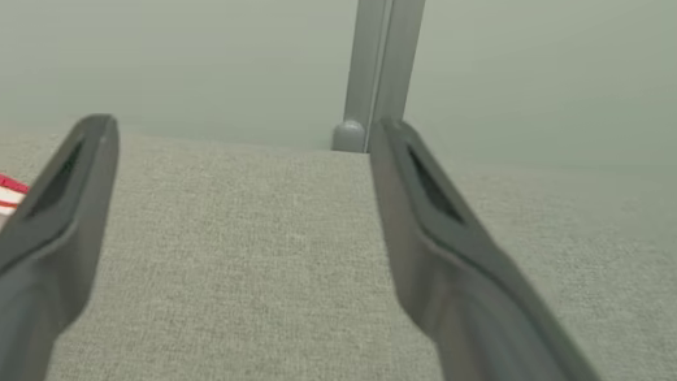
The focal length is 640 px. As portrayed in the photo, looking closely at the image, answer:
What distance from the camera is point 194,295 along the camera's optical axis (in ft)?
1.04

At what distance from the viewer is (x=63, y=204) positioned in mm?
81

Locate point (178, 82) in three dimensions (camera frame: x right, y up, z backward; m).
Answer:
(-0.193, 0.130, -0.749)

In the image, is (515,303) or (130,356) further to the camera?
(130,356)

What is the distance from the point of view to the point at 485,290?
0.08 metres

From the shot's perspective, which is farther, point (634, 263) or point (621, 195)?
point (621, 195)

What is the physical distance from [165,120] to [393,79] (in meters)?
0.28

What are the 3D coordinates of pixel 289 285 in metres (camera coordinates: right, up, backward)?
(-0.026, -0.048, -0.333)

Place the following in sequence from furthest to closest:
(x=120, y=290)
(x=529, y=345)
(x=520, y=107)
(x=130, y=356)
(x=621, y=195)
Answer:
(x=520, y=107)
(x=621, y=195)
(x=120, y=290)
(x=130, y=356)
(x=529, y=345)

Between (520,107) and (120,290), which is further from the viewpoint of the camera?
(520,107)

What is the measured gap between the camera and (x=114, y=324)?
11.58 inches

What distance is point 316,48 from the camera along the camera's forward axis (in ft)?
2.45

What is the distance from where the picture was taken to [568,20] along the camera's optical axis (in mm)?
759

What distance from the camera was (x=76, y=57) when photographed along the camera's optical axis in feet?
2.35

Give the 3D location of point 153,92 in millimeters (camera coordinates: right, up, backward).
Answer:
(-225, 119, -753)

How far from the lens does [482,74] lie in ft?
2.59

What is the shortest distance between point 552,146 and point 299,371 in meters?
0.64

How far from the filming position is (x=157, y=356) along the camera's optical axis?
0.930 ft

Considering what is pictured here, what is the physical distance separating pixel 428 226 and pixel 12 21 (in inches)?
29.21

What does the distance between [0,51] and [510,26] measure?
1.984 feet

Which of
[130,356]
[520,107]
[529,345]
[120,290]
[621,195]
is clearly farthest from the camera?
[520,107]

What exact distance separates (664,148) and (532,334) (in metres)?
0.88

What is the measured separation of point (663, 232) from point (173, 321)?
0.30 meters
